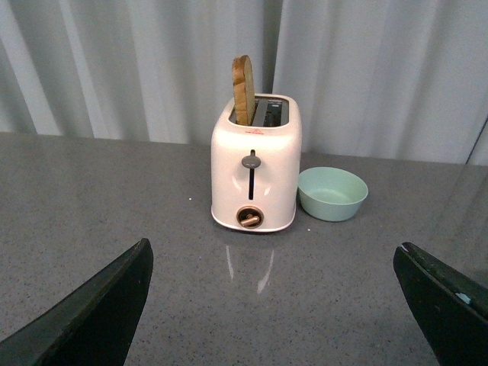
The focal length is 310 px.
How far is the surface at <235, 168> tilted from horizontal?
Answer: about 90 degrees
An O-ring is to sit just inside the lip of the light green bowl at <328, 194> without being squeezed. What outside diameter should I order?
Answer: about 12.2 cm
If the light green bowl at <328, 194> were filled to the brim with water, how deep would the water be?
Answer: about 4.3 cm
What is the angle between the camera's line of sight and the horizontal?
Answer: about 30 degrees
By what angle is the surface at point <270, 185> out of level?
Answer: about 90 degrees
